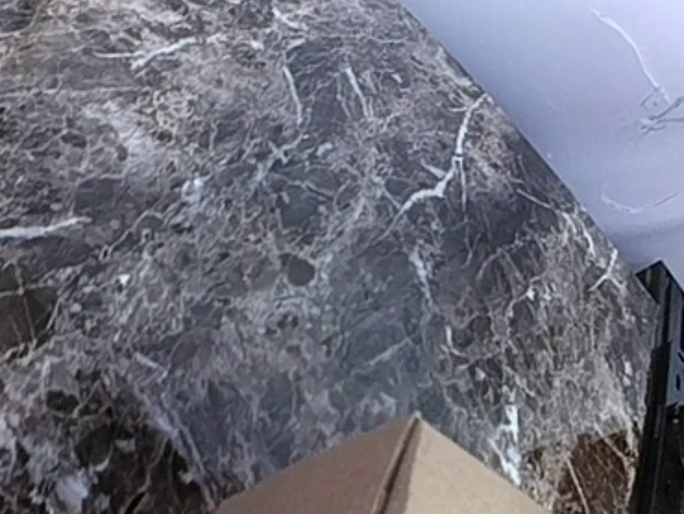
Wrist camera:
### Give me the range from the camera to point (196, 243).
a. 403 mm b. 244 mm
b. 244 mm

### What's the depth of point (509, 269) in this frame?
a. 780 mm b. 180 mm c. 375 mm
c. 375 mm

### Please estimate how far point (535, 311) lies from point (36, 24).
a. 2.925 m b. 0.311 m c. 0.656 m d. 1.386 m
b. 0.311 m

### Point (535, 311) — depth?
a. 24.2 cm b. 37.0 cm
b. 37.0 cm

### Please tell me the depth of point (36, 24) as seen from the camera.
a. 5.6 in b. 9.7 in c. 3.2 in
b. 9.7 in

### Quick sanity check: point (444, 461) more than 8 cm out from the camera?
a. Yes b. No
a. Yes

